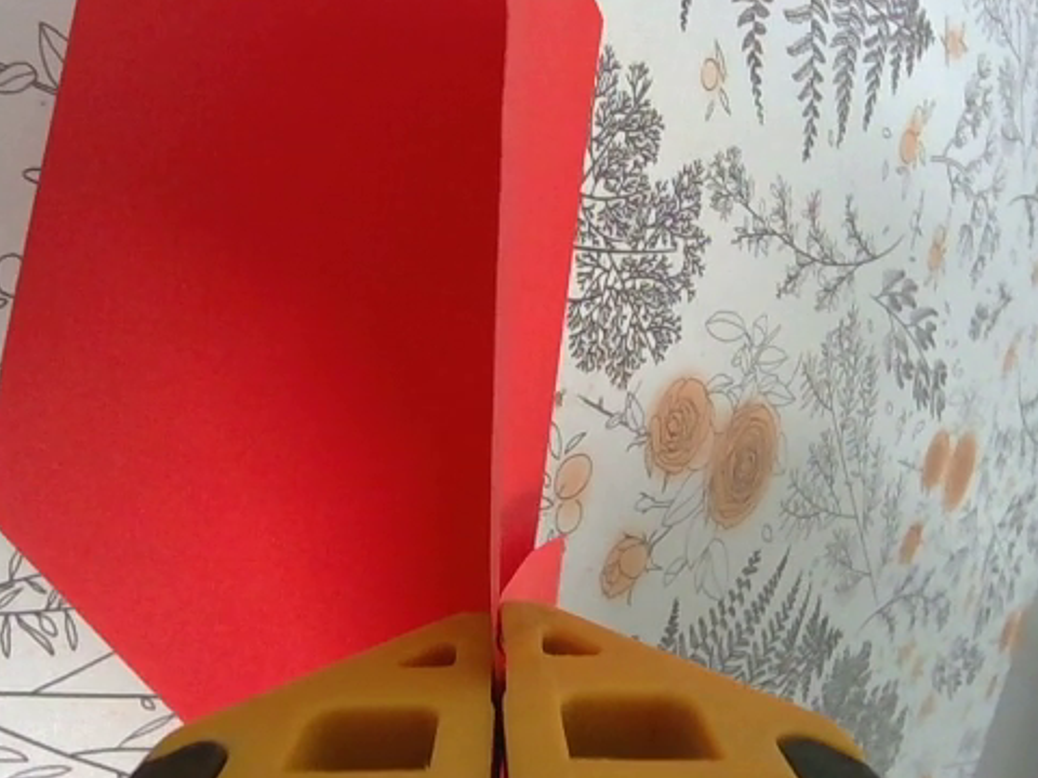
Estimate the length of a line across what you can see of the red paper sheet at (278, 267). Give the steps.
Physical size ≈ 7.6 cm
Opposite edges: (26, 260), (491, 273)
Size in the image = sqrt((491 - 26)^2 + (273 - 260)^2) = 465 px
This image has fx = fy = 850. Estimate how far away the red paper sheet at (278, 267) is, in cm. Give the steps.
Depth = focal length * physical size / size in the image = 850 * 7.6 / 465 = 13.9 cm
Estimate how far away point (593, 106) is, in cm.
18.0
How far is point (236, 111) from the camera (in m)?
0.125
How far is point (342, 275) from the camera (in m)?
0.141
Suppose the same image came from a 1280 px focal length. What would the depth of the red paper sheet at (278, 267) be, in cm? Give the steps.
Depth = focal length * physical size / size in the image = 1280 * 7.6 / 465 = 20.9 cm
